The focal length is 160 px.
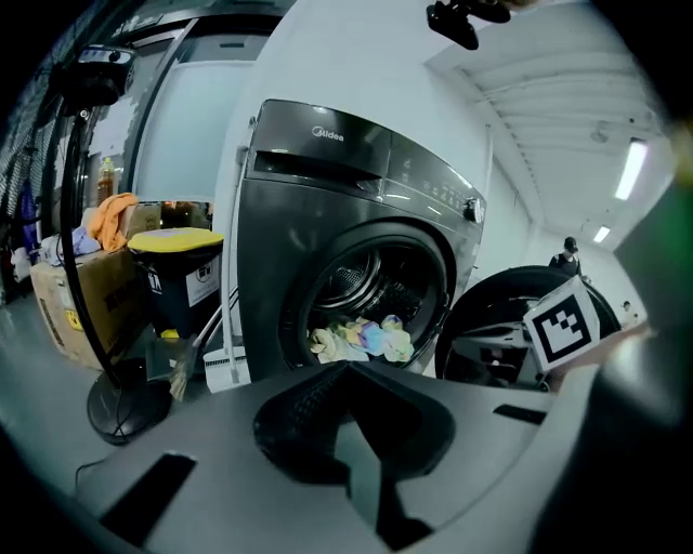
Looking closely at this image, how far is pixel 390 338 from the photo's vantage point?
429 millimetres

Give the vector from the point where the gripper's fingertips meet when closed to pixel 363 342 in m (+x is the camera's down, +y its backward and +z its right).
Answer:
(0.121, -0.328, 0.045)

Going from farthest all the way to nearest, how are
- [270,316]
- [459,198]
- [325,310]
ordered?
1. [325,310]
2. [459,198]
3. [270,316]

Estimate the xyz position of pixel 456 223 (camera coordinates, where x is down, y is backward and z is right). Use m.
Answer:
(-0.129, -0.320, 0.255)

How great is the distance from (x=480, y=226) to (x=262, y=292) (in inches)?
21.76

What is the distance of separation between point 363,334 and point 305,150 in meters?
0.433

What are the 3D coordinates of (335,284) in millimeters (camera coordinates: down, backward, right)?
(21, -823, -46)

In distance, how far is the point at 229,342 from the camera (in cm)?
48.8

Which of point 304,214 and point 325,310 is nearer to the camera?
point 304,214

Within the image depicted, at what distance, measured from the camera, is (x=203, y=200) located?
2.980ft

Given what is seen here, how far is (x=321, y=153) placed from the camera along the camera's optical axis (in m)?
0.196

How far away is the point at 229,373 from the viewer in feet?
1.717

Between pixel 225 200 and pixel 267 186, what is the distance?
799mm

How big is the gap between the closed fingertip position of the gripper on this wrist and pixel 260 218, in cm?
20.9

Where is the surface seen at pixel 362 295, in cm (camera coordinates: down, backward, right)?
(8.5, -85.7, 9.5)

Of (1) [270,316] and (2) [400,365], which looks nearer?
(1) [270,316]

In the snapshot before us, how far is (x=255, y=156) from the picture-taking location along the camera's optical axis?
17.5 cm

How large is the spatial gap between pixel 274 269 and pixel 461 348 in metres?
0.306

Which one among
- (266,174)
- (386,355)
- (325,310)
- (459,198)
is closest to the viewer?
(266,174)

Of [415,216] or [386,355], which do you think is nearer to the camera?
[415,216]

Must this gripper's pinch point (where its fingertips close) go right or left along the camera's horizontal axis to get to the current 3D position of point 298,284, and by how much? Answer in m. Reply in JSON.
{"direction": "left", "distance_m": 0.083}

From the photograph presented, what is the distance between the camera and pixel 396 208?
0.254 meters

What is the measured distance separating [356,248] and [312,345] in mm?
246

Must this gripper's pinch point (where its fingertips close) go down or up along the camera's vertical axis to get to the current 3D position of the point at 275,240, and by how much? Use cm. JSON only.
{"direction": "up", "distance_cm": 11.0}

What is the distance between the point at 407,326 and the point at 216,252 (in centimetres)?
88.0

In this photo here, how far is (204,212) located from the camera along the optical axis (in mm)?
1056

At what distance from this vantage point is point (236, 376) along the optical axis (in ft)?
1.707
